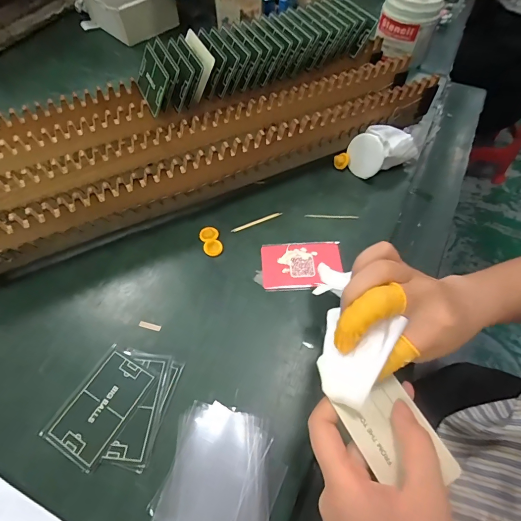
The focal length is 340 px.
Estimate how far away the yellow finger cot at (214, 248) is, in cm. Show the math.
Edges: (203, 248), (223, 248)
Real span ≈ 2.3 cm
Apparent span = 223 - 203 = 20 px
Depth = focal length × real span / apparent span = 340 × 2.3 / 20 = 39.1 cm
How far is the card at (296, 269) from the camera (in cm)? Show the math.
Edges: (261, 267), (342, 263)
Real span ≈ 8.8 cm
Apparent span = √((342 - 261)² + (267 - 263)²) = 81 px
Depth = focal length × real span / apparent span = 340 × 8.8 / 81 = 36.9 cm
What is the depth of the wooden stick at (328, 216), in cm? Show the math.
Edges: (304, 216), (358, 217)
Real span ≈ 6.4 cm
Apparent span = √((358 - 304)² + (217 - 216)²) = 54 px
Depth = focal length × real span / apparent span = 340 × 6.4 / 54 = 40.3 cm
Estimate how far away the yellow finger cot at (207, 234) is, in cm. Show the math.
Edges: (198, 234), (219, 234)
Real span ≈ 2.3 cm
Apparent span = 219 - 198 = 21 px
Depth = focal length × real span / apparent span = 340 × 2.3 / 21 = 37.2 cm
